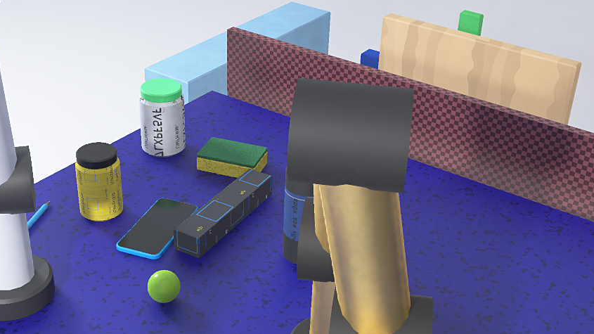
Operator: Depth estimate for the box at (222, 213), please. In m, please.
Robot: The depth is 1.2 m.
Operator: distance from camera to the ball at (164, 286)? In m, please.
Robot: Close to 1.1 m.
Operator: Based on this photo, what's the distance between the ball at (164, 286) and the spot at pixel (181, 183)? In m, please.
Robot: 0.3 m
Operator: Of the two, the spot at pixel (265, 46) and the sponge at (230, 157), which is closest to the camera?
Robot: The sponge at (230, 157) is nearer the lens.
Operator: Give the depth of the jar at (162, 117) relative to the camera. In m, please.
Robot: It's 1.4 m away.
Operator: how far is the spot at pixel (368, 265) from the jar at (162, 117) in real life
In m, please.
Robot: Just about 0.7 m.
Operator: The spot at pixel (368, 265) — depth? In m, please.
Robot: I'd estimate 0.8 m.
